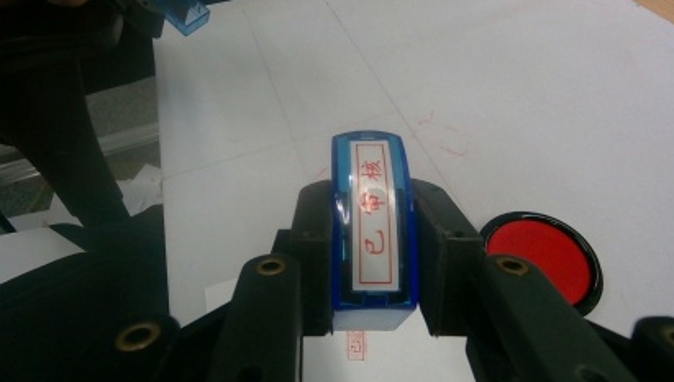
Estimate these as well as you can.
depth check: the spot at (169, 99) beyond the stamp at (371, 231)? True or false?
true

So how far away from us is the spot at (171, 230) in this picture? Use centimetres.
~25 cm

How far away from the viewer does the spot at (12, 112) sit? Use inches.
~13 in

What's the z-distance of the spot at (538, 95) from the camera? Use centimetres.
~30 cm

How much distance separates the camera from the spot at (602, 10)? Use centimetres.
~37 cm

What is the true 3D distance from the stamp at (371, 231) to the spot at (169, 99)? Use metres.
~0.31 m

